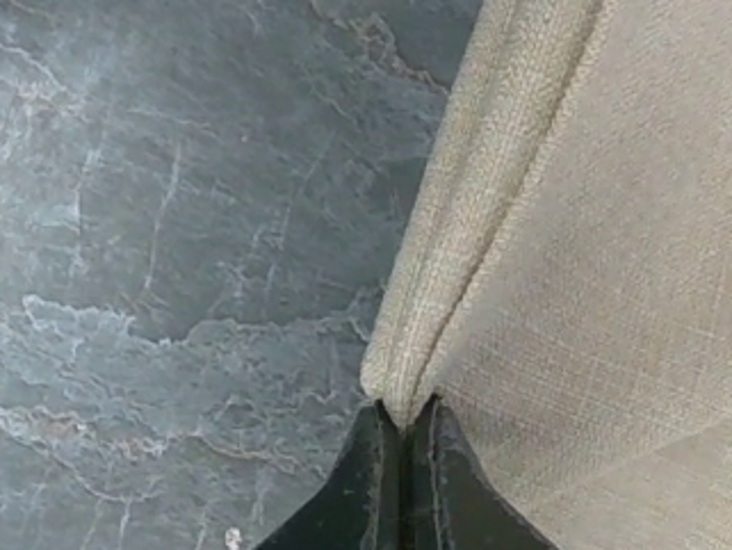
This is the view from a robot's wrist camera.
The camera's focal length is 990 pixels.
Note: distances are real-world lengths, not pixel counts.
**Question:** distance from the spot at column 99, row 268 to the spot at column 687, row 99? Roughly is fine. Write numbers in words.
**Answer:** eleven centimetres

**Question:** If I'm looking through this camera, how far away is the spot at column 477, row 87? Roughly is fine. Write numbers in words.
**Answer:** eighteen centimetres

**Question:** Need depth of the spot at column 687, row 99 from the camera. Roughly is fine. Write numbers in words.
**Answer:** seventeen centimetres

